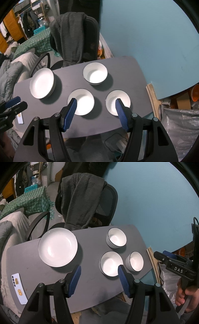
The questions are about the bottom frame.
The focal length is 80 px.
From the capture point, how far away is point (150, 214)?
0.405 metres

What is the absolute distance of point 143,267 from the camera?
1.370 ft

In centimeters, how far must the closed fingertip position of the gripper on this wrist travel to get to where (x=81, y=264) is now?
20.0

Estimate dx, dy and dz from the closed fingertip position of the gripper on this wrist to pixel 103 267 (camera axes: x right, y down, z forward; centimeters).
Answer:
(1.9, 6.1, 20.0)

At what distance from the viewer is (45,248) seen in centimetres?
26.1

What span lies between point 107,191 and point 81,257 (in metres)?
0.397

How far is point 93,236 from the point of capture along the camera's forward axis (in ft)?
1.249

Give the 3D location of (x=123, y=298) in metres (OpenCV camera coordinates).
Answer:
(0.358, 0.755, 0.883)

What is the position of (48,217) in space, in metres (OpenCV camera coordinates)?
(-0.397, -0.223, 0.471)

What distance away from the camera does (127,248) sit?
0.425m

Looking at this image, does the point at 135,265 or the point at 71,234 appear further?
the point at 135,265

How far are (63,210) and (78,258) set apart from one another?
0.380 metres

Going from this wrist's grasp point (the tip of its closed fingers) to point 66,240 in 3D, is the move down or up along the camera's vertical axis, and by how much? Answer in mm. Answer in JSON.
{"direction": "up", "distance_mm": 60}

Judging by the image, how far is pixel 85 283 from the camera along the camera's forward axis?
28.5 centimetres

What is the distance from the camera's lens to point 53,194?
1.263 metres

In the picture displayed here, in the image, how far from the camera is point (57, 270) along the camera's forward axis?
267 mm

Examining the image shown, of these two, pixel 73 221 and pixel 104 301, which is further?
pixel 73 221

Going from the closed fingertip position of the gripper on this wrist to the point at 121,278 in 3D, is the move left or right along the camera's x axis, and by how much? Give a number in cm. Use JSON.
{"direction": "right", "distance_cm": 3.0}

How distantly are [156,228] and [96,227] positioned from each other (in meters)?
0.398

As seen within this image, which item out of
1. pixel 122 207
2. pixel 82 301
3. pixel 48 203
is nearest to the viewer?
pixel 82 301

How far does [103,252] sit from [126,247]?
5.84 inches

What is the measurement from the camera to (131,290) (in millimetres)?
64

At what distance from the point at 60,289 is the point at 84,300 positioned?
26.4 cm

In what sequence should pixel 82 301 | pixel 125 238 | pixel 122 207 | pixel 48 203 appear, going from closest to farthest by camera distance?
pixel 82 301 → pixel 125 238 → pixel 122 207 → pixel 48 203

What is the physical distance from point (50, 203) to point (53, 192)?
59.9 cm

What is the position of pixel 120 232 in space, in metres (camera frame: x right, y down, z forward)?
(0.115, -0.075, 0.392)

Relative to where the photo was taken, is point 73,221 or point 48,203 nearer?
point 73,221
